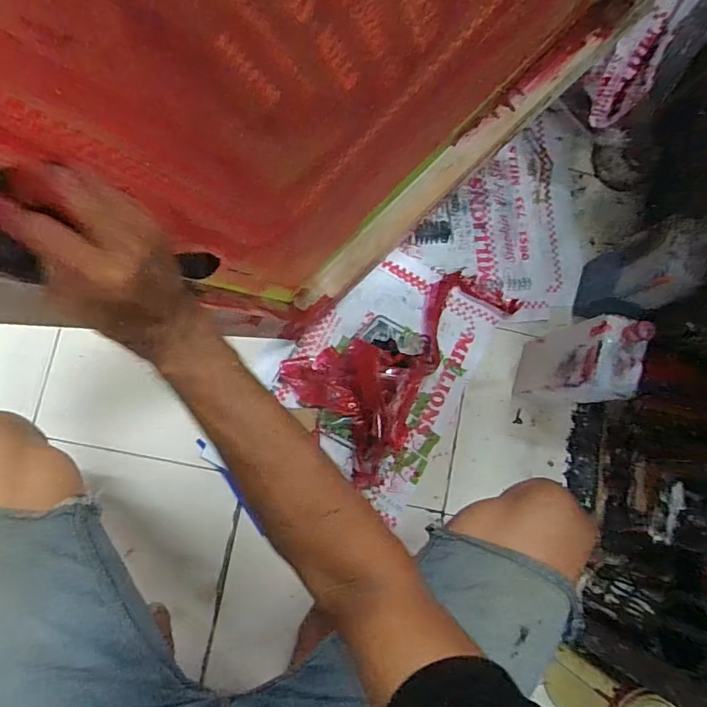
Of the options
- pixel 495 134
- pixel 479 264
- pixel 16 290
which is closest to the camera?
pixel 16 290

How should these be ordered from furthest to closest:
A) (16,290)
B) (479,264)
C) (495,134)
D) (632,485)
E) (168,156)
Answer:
(479,264) → (632,485) → (495,134) → (168,156) → (16,290)

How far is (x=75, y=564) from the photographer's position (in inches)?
16.76

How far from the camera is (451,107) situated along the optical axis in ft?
1.807

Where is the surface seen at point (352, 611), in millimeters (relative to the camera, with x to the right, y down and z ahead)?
(-1, 174, 324)

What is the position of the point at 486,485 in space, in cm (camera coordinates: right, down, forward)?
(20.1, 20.2, 74.5)

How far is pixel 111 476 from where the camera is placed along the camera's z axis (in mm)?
673

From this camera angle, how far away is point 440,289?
0.784 metres

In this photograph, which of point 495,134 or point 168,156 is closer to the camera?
point 168,156

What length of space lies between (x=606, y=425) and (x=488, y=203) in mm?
389

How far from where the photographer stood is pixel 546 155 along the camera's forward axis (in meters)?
0.837

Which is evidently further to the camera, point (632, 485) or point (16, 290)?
point (632, 485)

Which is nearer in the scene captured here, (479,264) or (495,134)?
(495,134)

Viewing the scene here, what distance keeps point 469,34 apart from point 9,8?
375 mm

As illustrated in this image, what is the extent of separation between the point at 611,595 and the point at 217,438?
2.056 ft

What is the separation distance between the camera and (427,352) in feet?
2.439

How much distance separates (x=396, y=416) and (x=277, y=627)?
1.256ft

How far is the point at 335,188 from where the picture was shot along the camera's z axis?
52.9cm

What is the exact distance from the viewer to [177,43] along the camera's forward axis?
284 millimetres

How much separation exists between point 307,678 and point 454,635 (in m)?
0.227

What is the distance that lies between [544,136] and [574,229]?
15.8cm

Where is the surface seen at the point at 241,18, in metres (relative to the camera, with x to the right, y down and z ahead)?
(-0.066, -0.195, 0.298)

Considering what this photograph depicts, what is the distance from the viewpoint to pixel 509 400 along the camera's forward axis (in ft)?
2.545
